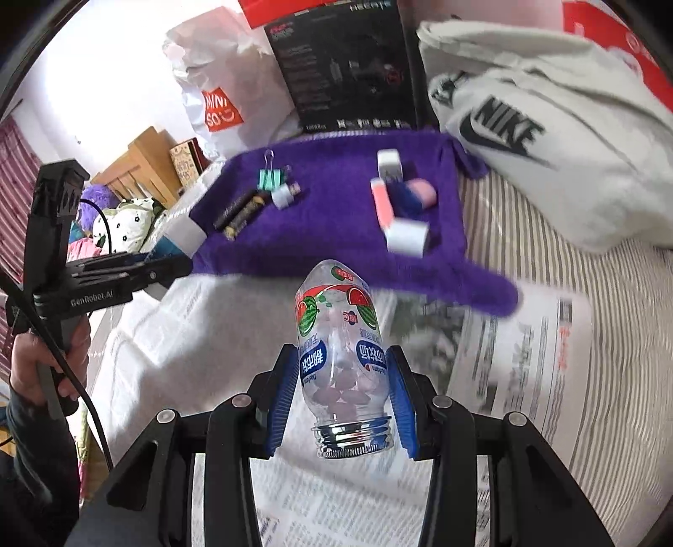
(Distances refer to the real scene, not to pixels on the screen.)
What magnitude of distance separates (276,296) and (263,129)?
0.332 meters

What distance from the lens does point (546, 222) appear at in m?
0.206

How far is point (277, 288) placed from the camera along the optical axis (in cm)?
24.2

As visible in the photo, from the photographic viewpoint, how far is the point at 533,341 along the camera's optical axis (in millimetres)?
151

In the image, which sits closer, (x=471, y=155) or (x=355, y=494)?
(x=355, y=494)

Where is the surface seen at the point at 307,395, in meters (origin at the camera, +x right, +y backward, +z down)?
(-0.014, -0.097, 0.043)

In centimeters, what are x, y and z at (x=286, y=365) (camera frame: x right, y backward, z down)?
(-2.2, -9.7, 3.1)

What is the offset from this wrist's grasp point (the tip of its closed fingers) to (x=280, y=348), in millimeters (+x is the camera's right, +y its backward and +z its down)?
(-53, -79, 15)

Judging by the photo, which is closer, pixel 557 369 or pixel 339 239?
pixel 557 369

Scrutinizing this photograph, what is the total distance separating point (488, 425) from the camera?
6.7 centimetres

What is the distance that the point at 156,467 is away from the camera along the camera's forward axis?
0.041m

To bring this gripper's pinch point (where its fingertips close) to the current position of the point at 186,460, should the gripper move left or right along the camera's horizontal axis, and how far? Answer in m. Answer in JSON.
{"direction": "left", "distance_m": 0.050}

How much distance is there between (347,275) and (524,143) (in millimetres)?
229

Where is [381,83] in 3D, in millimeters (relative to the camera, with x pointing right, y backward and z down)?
(57, -284, -293)

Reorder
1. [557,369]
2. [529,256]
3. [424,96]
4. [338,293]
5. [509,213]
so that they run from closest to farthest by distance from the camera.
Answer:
1. [338,293]
2. [557,369]
3. [529,256]
4. [509,213]
5. [424,96]

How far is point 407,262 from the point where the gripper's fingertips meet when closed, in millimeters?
85

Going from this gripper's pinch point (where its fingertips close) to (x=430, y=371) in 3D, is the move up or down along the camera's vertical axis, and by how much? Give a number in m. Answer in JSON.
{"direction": "down", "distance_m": 0.024}

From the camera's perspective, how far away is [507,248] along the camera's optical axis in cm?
20.4

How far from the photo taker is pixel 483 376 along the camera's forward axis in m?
0.155

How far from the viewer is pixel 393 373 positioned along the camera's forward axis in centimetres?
9.8

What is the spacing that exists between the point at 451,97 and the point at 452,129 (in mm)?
46

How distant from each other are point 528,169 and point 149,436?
324 mm

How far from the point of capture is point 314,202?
290 millimetres

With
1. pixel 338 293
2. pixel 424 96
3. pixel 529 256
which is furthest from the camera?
pixel 424 96

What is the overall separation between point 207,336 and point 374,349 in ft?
0.657

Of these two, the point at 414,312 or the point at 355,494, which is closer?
the point at 355,494

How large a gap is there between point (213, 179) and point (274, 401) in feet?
1.611
